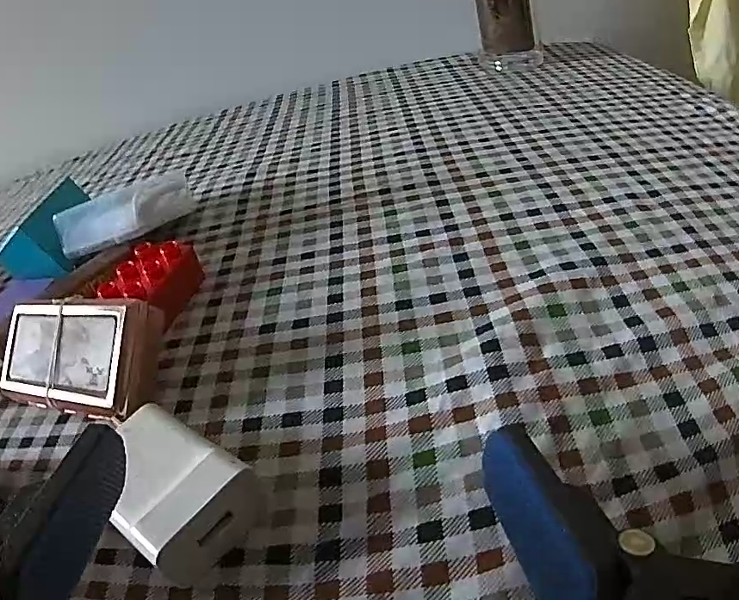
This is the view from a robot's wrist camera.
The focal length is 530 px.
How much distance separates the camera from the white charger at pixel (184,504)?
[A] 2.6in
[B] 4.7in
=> [B] 4.7in
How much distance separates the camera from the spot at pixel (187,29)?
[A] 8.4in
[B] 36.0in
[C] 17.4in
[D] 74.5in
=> [C] 17.4in
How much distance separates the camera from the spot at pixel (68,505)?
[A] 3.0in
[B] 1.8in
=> [A] 3.0in
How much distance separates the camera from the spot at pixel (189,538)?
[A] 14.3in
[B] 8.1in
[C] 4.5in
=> [C] 4.5in
